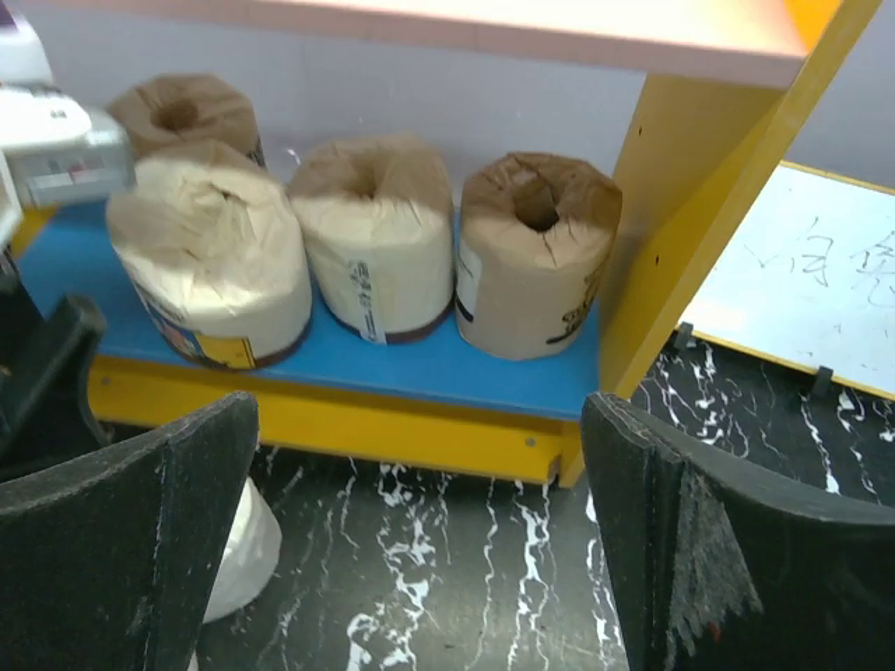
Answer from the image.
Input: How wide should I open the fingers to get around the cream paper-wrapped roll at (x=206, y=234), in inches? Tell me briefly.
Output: Around 3.9 in across.
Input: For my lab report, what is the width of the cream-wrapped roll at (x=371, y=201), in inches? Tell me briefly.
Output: The cream-wrapped roll at (x=371, y=201): about 3.8 in.
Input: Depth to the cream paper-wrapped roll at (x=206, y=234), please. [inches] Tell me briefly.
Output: 13.0 in or so.
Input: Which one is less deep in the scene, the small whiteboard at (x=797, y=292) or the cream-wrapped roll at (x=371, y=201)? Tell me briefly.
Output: The cream-wrapped roll is in front.
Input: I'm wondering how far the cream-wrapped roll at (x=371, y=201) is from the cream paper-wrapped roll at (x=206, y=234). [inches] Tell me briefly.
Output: I get 4.0 in.
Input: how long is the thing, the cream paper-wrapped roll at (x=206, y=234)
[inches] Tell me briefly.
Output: Estimated 5.9 in.
